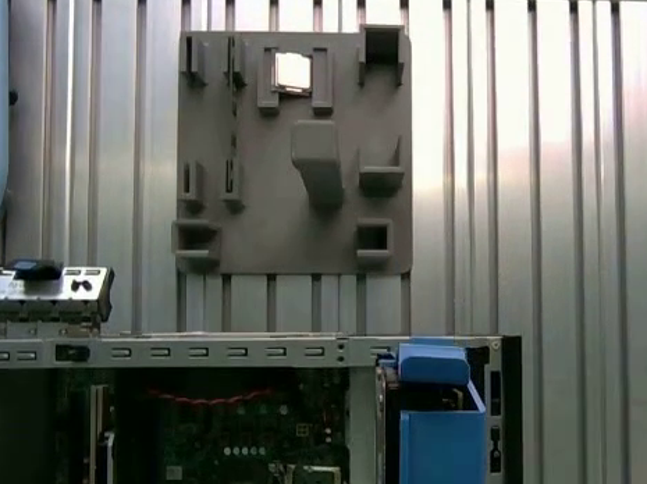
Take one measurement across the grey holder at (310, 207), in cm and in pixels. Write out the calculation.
Real size ≈ 21.4 cm
Opposite edges: (292, 34), (292, 273)
Size in pixels = 273 - 34 = 239 px
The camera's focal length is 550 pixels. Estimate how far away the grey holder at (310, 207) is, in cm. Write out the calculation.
Depth = focal length · real size / size in pixels = 550 · 21.4 / 239 = 49.2 cm
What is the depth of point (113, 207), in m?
0.482
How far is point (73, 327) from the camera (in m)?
0.356
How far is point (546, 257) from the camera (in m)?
0.499
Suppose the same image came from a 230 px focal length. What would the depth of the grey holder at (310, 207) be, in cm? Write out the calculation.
Depth = focal length · real size / size in pixels = 230 · 21.4 / 239 = 20.6 cm
